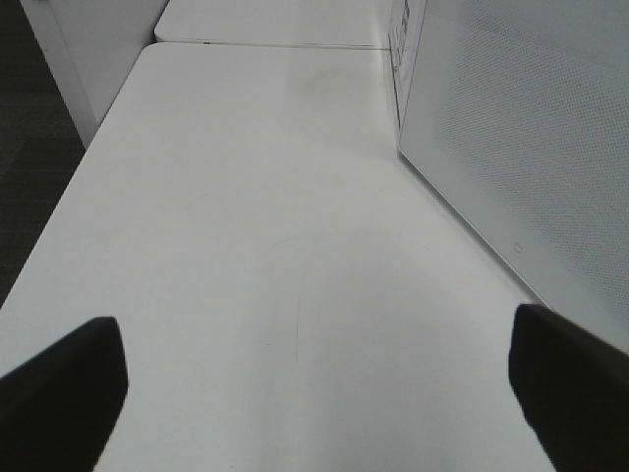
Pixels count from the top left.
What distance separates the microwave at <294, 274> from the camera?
This photo doesn't show any microwave.
